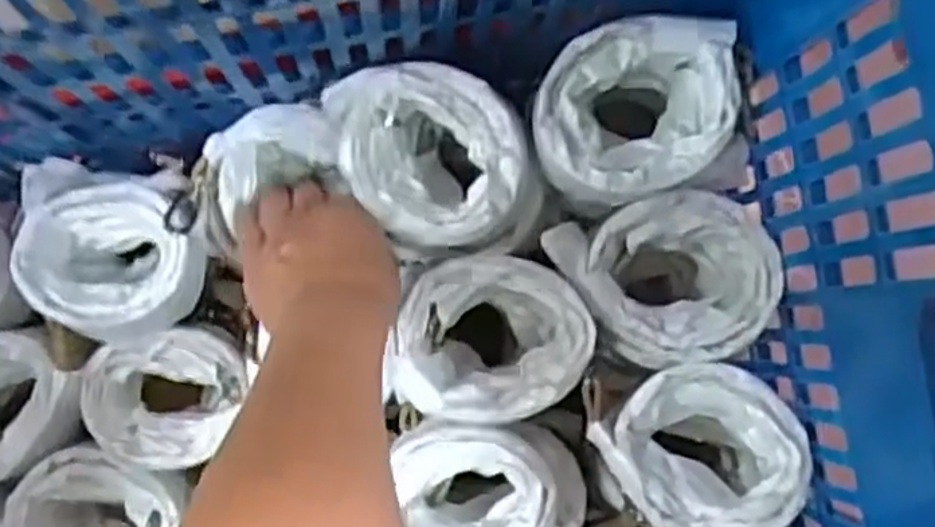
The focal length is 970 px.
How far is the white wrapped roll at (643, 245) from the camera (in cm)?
56.1
